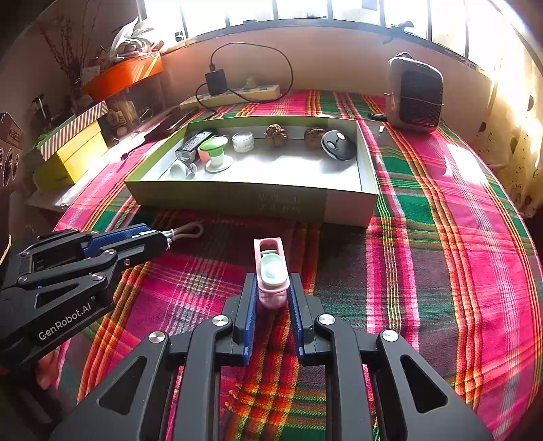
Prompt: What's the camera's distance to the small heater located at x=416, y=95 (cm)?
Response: 22.3 centimeters

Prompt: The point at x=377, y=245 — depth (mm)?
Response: 145 millimeters

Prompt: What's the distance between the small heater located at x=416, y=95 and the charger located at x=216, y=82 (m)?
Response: 0.438 meters

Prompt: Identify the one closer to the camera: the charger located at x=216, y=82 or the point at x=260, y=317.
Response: The point at x=260, y=317

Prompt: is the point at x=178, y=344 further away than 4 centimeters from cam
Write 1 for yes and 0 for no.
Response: 1

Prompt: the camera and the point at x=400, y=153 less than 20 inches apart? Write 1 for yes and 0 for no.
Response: 1

